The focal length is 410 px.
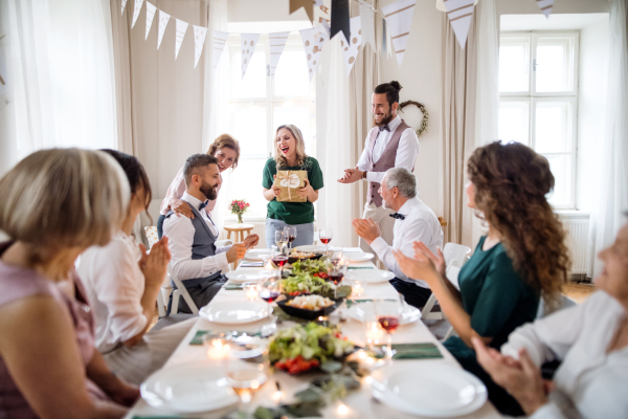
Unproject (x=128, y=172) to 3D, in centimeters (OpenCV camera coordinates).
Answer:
(-73, -15, 159)

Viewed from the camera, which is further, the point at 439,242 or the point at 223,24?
the point at 223,24

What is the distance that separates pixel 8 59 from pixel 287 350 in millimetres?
3075

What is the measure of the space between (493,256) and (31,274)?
1.33 metres

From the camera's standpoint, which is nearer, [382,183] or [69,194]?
[69,194]

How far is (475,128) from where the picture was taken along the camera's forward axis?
4.72 meters

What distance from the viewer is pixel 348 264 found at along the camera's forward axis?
8.18 ft

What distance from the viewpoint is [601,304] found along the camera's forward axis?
3.29 feet

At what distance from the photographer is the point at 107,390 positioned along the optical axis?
1.19 metres

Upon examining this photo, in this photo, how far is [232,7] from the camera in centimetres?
473

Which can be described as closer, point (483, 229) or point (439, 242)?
point (439, 242)

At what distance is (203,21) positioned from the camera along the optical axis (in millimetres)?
4707

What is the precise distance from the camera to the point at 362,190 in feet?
15.8

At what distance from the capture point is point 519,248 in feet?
4.33

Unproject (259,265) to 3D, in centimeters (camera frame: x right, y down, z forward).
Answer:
(-34, 34, 250)

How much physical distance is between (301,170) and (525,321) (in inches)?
92.0

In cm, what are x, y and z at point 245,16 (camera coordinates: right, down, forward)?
(-80, -225, 473)

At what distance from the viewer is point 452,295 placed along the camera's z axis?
5.30 feet

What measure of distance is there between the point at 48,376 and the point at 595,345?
4.01ft

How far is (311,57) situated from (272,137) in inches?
79.9

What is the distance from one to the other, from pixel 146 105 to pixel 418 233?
153 inches

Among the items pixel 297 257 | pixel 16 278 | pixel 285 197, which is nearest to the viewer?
pixel 16 278

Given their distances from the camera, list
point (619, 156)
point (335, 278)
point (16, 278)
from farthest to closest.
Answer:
point (619, 156) → point (335, 278) → point (16, 278)
